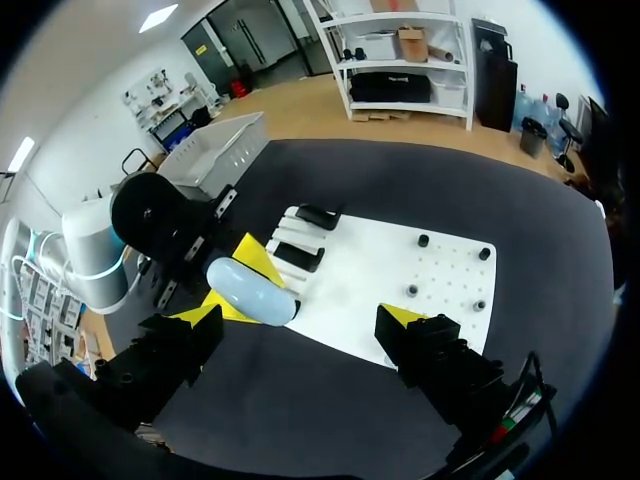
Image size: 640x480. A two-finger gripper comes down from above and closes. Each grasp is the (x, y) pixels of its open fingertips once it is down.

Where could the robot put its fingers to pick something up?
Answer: [[295, 276], [310, 246]]

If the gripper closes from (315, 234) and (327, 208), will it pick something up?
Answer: Yes

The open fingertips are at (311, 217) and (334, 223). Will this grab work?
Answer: No

